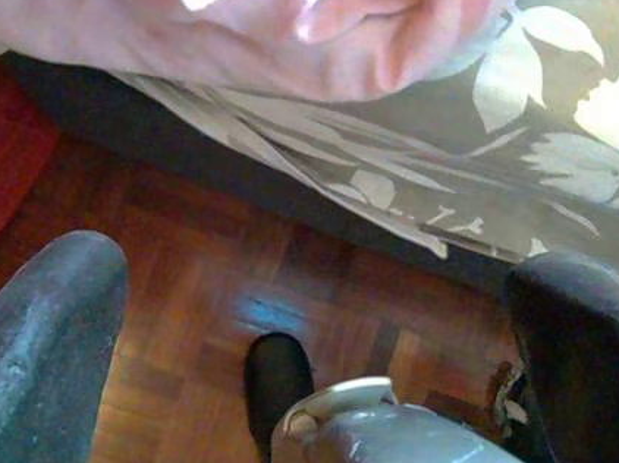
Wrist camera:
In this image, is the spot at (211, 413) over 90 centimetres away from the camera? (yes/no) no
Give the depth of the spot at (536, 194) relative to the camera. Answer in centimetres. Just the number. 32.7
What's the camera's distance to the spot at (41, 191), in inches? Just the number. 23.6
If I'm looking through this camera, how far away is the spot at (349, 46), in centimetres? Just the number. 20.3
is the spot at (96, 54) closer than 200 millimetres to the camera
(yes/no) no
